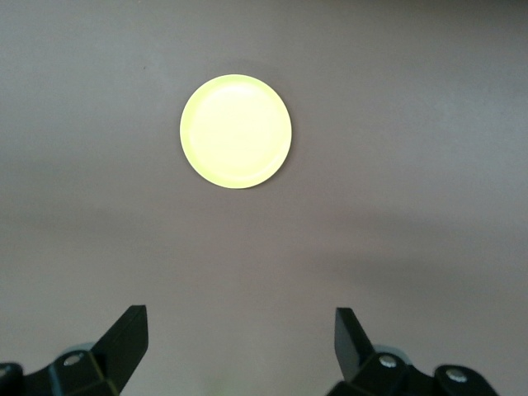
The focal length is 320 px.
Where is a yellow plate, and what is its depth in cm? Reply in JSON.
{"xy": [236, 129], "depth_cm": 53.9}
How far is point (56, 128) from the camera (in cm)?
55.9
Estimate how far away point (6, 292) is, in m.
0.630
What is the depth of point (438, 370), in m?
0.101
